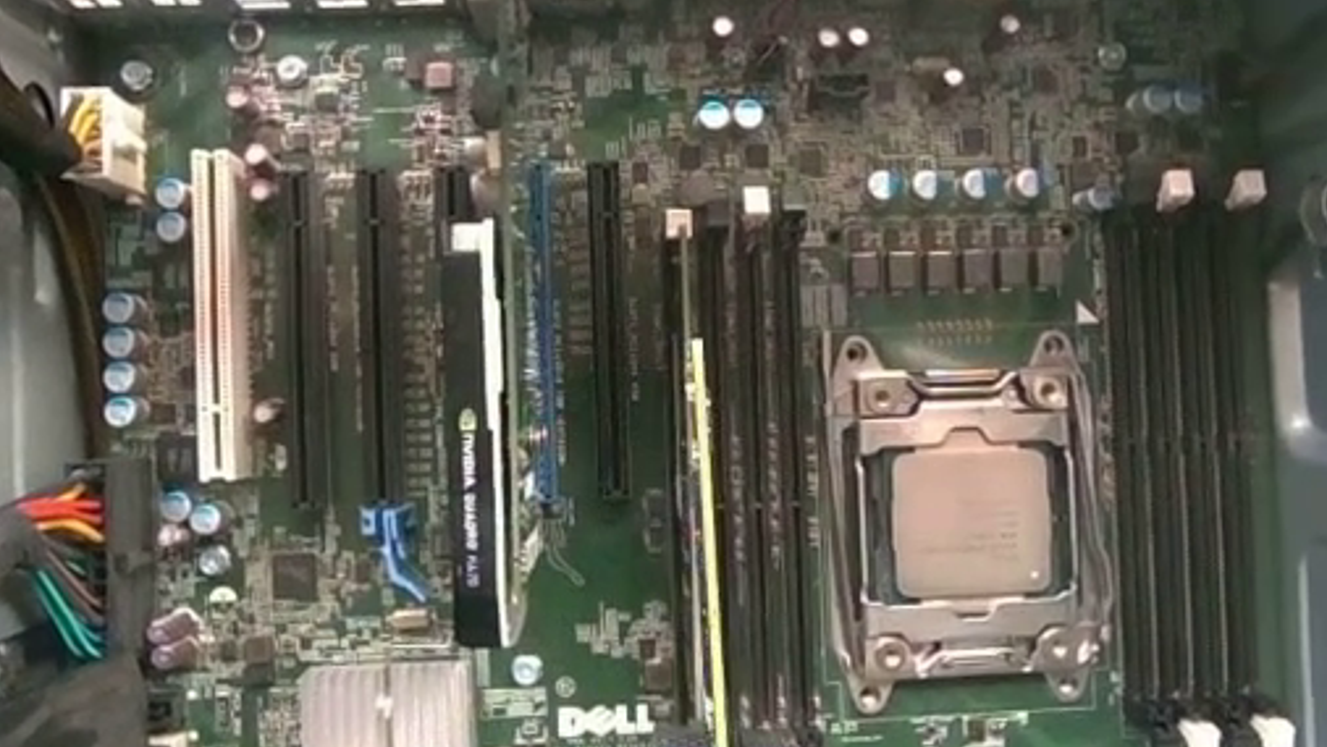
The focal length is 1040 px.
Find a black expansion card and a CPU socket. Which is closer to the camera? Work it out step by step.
Black expansion card: pixel (481, 444), depth ≈ 21.3 cm
CPU socket: pixel (969, 522), depth ≈ 28.1 cm
Comparison: 21.3 < 28.1
Closer to the camera: black expansion card
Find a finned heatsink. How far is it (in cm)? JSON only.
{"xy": [386, 740], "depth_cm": 27.0}
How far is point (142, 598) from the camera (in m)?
0.268
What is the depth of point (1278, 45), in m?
0.282
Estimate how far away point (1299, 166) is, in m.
0.280
